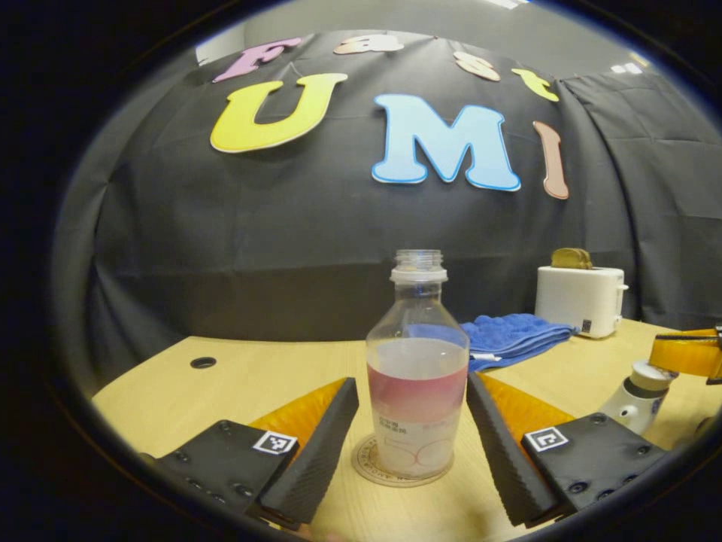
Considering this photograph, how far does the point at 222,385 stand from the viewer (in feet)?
1.043

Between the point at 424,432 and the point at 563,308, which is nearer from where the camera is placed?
the point at 424,432

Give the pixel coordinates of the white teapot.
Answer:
(634, 399)

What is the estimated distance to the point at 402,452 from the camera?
120 mm

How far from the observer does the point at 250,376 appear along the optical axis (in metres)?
0.362

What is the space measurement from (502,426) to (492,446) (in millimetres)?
13

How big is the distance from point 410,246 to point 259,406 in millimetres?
444

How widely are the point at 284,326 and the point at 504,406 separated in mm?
500

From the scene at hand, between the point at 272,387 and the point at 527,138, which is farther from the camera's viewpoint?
the point at 527,138

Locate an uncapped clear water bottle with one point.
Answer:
[417, 376]

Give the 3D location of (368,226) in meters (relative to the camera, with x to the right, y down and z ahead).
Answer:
(0.015, -0.105, 0.500)

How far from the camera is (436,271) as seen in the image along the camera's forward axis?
133mm

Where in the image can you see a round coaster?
(365, 461)

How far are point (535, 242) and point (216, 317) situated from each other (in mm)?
875

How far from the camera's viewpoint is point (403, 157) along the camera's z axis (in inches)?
19.40

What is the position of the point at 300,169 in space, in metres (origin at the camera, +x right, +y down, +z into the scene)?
(-0.145, -0.254, 0.485)

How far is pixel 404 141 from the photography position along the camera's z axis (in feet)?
1.612

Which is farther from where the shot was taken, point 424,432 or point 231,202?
point 231,202

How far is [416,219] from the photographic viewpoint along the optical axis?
50.5 cm

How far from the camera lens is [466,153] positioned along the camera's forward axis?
509 millimetres
